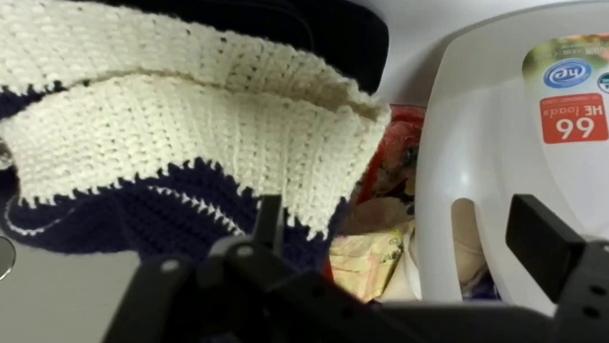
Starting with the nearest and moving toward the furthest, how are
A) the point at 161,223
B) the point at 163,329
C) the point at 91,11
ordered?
the point at 163,329 → the point at 91,11 → the point at 161,223

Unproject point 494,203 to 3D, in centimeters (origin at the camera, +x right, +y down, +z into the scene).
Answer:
(10.6, 1.8, 23.2)

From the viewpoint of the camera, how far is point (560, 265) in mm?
126

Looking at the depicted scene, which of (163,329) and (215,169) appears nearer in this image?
(163,329)

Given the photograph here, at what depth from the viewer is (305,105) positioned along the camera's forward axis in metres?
0.201

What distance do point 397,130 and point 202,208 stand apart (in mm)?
183

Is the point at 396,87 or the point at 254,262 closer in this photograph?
the point at 254,262

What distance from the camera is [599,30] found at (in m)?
0.214

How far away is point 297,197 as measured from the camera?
0.219 meters

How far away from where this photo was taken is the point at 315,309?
0.284ft

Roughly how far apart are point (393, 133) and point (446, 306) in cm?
27.6

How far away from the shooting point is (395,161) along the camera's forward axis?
0.370 meters

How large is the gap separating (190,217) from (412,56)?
7.21 inches

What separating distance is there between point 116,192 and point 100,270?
2.519 feet

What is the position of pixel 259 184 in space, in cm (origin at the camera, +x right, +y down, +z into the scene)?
(-2.4, 0.7, 22.3)

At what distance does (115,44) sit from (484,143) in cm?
20.7

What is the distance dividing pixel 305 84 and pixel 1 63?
0.169 m

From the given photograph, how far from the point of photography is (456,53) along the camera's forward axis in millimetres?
253

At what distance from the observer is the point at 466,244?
248 mm

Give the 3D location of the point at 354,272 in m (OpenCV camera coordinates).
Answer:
(0.037, 0.075, 0.313)

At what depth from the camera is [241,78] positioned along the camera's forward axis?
20.5cm

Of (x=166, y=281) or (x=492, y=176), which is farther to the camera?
(x=492, y=176)

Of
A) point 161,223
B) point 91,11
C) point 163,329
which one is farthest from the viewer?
point 161,223
